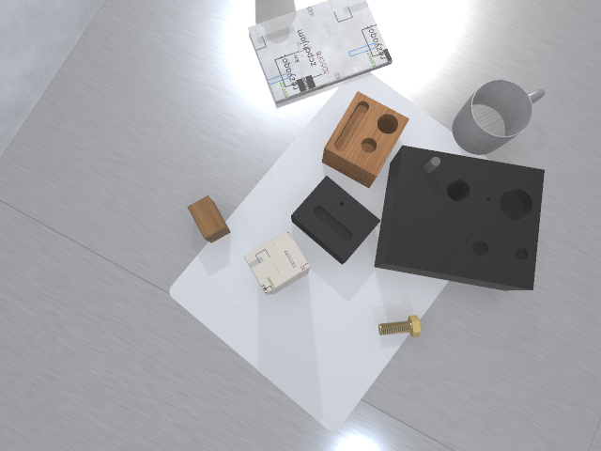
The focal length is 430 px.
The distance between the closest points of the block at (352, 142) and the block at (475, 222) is 8 mm.
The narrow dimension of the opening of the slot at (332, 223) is 14 mm.
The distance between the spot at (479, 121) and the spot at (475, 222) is 181 mm.
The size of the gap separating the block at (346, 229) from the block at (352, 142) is 27 mm.
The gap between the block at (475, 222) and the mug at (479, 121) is 33 mm.
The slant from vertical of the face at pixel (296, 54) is 90°.
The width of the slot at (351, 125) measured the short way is 16 mm.
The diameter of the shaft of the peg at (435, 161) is 11 mm.
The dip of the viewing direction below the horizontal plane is 81°.
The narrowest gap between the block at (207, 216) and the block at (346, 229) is 87 mm.
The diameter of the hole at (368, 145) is 21 mm.
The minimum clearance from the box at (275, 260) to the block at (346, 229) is 27 mm.
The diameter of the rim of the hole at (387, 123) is 28 mm.
